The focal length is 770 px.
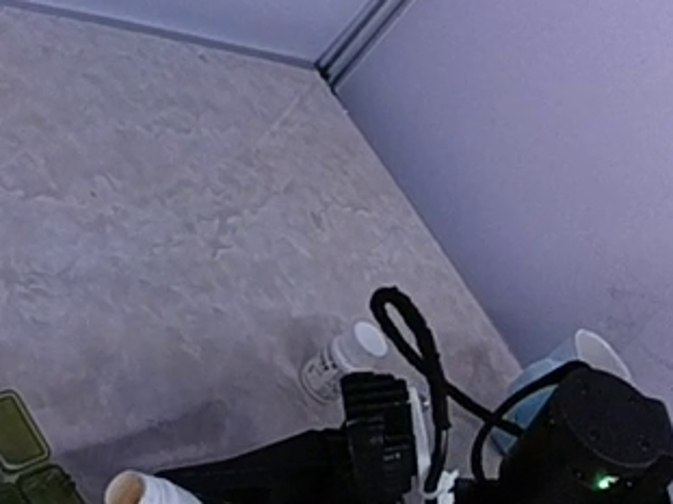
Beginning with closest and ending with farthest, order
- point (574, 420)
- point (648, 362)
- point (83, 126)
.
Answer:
point (574, 420) → point (83, 126) → point (648, 362)

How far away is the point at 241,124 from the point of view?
2.345 ft

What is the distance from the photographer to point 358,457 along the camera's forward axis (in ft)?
0.889

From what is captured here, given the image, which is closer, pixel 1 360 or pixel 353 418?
pixel 353 418

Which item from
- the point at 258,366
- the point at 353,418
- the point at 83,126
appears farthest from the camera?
the point at 83,126

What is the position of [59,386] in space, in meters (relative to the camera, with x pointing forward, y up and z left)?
(0.399, -0.076, 0.151)

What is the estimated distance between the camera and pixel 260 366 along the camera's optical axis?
1.696 feet

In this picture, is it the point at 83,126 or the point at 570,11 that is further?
the point at 570,11

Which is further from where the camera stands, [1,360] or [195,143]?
[195,143]

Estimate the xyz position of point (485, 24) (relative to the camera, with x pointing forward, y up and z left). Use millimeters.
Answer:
(860, 264, -178)

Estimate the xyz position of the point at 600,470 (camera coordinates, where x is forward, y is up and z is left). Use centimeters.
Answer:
(30.8, -9.5, -11.4)

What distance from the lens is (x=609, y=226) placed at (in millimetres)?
782

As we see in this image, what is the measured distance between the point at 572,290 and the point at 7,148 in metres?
0.592

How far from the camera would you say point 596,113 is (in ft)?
2.570

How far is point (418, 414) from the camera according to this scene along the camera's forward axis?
11.32 inches

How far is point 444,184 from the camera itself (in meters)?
0.907

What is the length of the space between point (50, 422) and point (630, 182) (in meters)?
0.622

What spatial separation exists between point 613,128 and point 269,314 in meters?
0.441

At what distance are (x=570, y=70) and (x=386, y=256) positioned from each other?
0.980ft

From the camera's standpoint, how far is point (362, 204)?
0.765m

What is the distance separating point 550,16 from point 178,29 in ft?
1.358

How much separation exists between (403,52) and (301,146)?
0.250 meters

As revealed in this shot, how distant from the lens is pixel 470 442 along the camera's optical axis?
2.036ft
